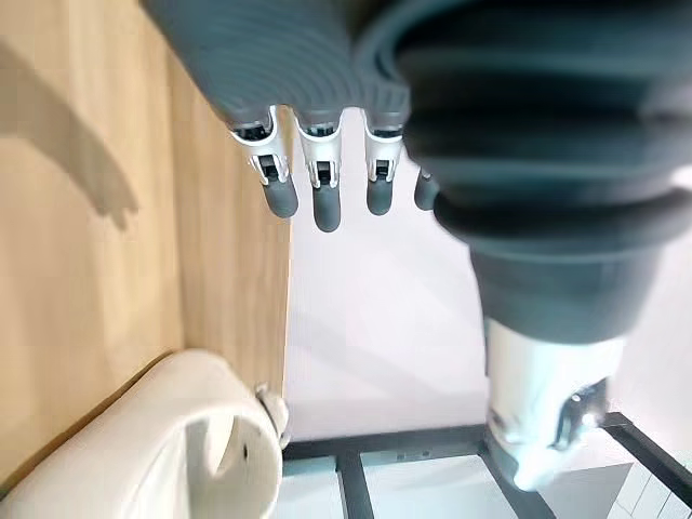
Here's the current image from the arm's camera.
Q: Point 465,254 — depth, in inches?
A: ~13.5 in
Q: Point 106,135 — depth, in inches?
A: ~4.9 in
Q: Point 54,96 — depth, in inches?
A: ~3.8 in
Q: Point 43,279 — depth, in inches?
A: ~3.8 in
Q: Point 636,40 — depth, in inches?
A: ~1.4 in
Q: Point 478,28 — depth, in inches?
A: ~1.5 in
